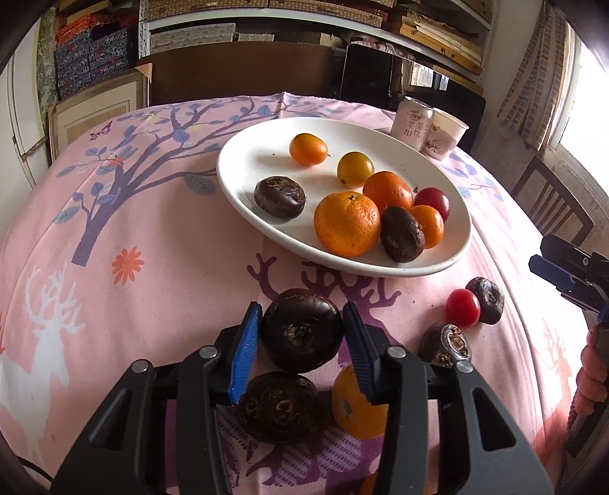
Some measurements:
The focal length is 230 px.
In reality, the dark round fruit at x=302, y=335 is 0.04 m wide.
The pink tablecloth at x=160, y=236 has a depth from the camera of 0.17 m.
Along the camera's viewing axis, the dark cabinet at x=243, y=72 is 0.77 m out.
